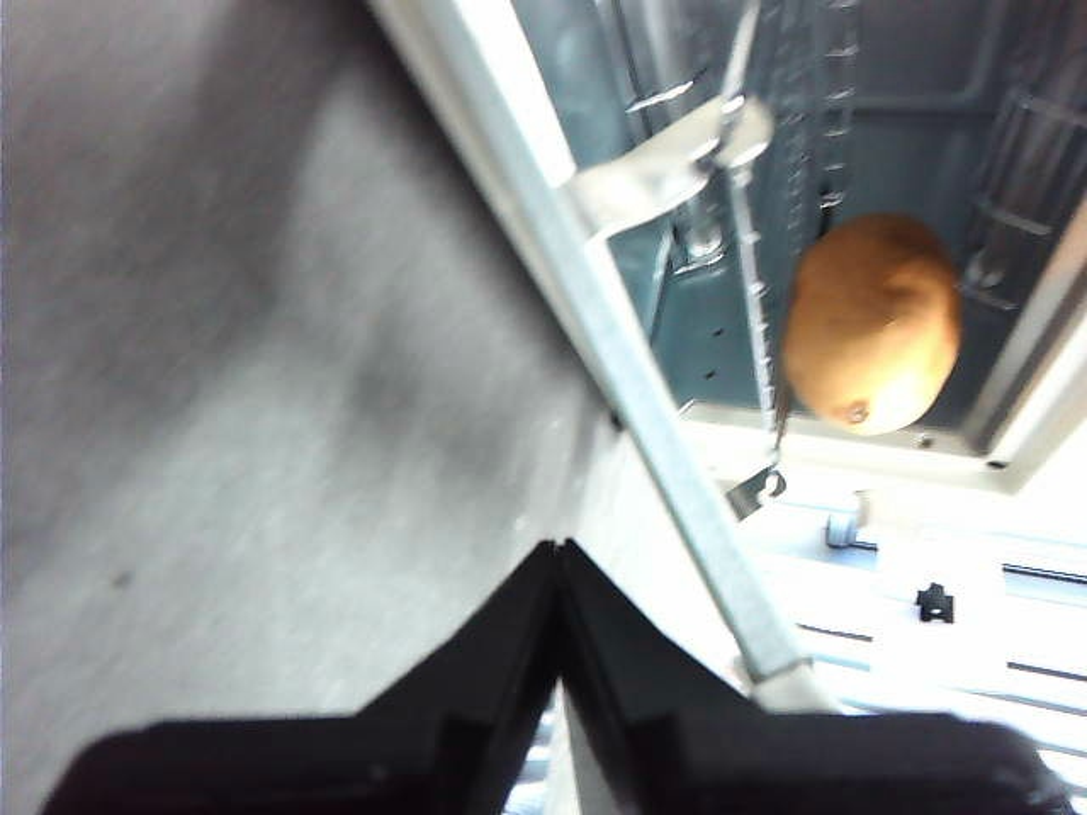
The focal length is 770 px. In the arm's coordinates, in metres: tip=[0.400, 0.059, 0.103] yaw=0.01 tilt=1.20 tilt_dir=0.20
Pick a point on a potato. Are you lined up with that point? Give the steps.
Potato: pixel (870, 325)
Where the gripper would land if lowered straight down: (116, 525)
Gap right in the picture ≈ 0.170 m
Gap up in the picture ≈ 0.031 m
Picture right, in the arm's axes = (cos(yaw), sin(yaw)) = (cos(0.01), sin(0.01)) = (1.000, 0.010)
Picture up, in the arm's axes = (-sin(yaw), cos(yaw)) = (-0.010, 1.000)
Move = gap right · picture right + gap up · picture up = 0.170 · (1.000, 0.010) + 0.031 · (-0.010, 1.000) = (0.170, 0.033) m
New position = tip + move = (0.400, 0.059) + (0.170, 0.033) = (0.570, 0.092) m
Distance to move = √(0.170² + 0.033²) = 0.173 m
Lined up (within 0.02 m)? 0.173 ≥ 0.02, so no
